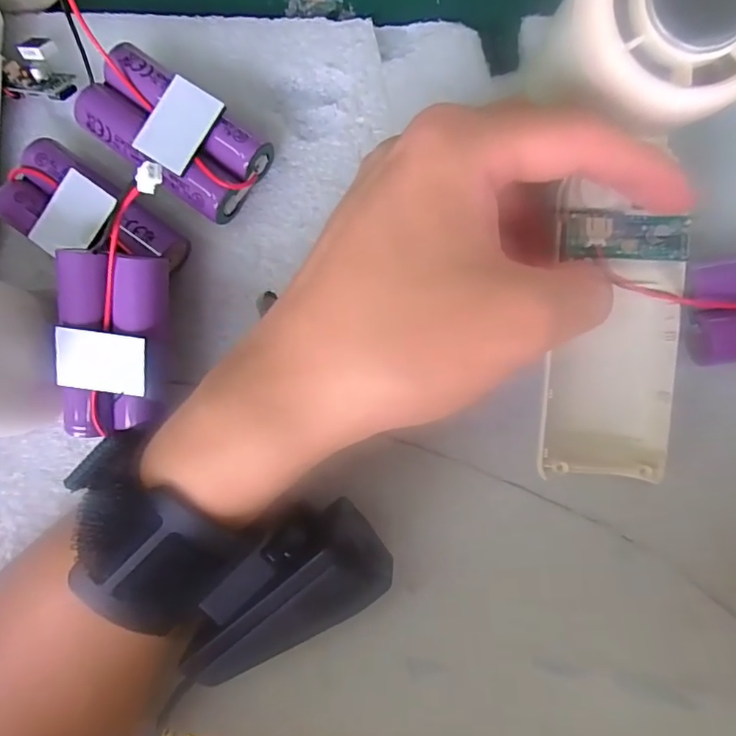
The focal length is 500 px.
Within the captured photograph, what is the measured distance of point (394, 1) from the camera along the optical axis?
206mm

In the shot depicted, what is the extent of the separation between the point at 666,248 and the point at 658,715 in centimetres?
15.8

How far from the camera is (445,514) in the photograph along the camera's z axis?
18.5cm

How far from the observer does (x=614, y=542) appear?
0.593ft

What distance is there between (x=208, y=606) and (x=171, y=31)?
8.38 inches

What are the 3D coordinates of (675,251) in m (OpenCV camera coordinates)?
(0.098, -0.037, 0.160)

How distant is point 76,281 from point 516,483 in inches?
6.62

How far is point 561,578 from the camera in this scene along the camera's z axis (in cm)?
18.0

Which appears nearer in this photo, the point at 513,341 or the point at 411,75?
the point at 513,341

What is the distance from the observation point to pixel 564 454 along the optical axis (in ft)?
0.573

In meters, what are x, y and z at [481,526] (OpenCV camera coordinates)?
(0.042, 0.058, 0.184)

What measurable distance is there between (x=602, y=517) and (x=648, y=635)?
0.042 m

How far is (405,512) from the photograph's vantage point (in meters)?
0.184

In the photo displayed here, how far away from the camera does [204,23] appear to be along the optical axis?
201 millimetres

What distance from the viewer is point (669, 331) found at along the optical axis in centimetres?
16.8

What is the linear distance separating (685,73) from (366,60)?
112mm

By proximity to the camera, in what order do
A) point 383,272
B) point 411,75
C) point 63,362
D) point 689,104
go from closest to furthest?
point 383,272 < point 689,104 < point 63,362 < point 411,75

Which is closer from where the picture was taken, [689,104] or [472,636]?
[689,104]

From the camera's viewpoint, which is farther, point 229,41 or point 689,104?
point 229,41

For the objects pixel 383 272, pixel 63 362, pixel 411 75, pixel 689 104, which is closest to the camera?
pixel 383 272

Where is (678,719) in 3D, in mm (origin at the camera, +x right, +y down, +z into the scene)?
(106, 120, 171)

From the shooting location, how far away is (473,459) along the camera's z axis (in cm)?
18.5

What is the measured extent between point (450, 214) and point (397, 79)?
0.105 metres
